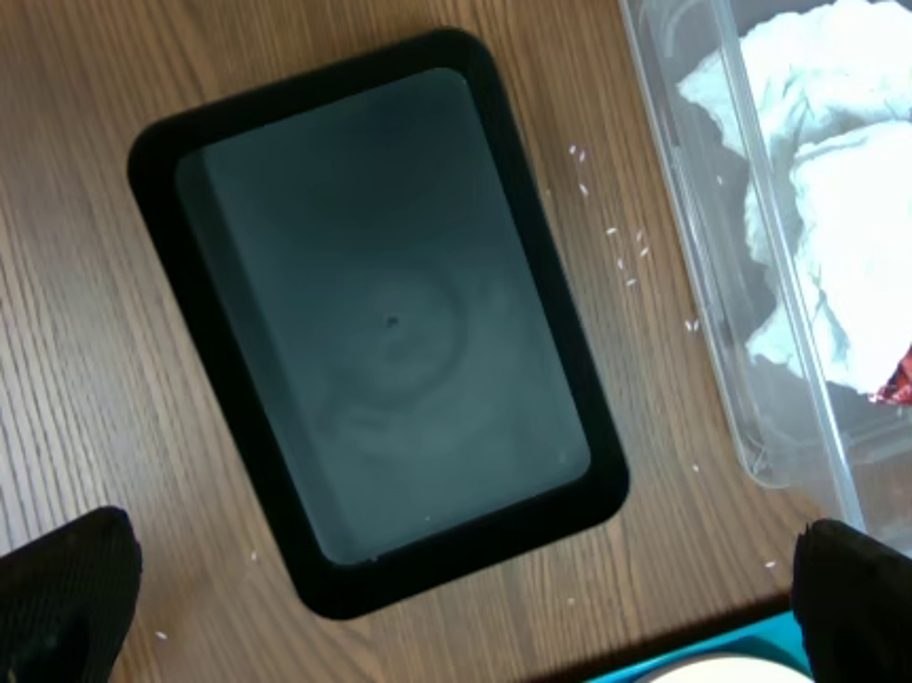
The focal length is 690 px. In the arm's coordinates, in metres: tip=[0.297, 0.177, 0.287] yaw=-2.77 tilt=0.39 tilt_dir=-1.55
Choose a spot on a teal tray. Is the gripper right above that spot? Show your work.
Teal tray: at (767, 639)
Spot straight below the gripper: (393, 316)
Error right in the picture ≈ 0.234 m
Error up in the picture ≈ -0.205 m
Picture right, in the arm's axes = (cos(yaw), sin(yaw)) = (cos(-2.77), sin(-2.77)) = (-0.932, -0.363)
Picture up, in the arm's axes = (-sin(yaw), cos(yaw)) = (0.363, -0.932)
Move = error right · picture right + error up · picture up = 0.234 · (-0.932, -0.363) + (-0.205) · (0.363, -0.932) = (-0.293, 0.106) m
Target = tip + move = (0.297, 0.177) + (-0.293, 0.106) = (0.004, 0.283) m
Length of the move = √((-0.293)² + 0.106²) = 0.312 m
Lined up (within 0.02 m)? 0.312 ≥ 0.02, so no
